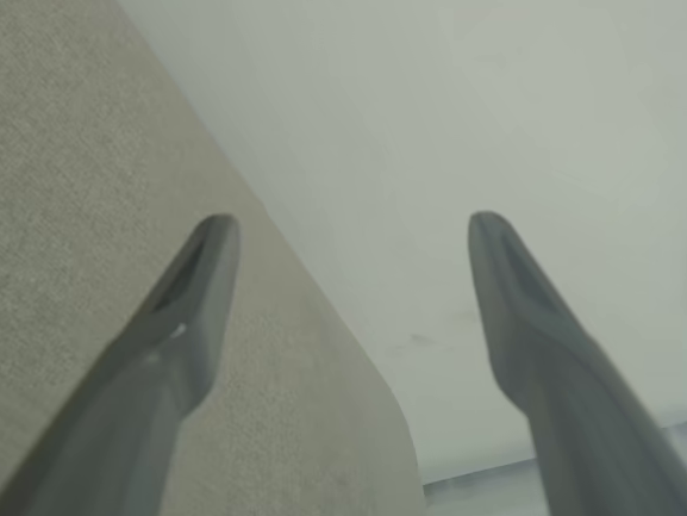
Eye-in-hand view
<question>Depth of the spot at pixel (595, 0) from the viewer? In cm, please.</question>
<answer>58.5 centimetres</answer>
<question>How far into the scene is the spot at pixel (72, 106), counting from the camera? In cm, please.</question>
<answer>28.7 centimetres</answer>
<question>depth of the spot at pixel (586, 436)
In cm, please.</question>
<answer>6.9 centimetres</answer>
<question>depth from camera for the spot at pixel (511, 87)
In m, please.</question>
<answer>0.656 metres</answer>
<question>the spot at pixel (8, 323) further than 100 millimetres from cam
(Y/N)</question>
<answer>Y</answer>
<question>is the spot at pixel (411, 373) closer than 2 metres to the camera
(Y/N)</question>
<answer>Y</answer>
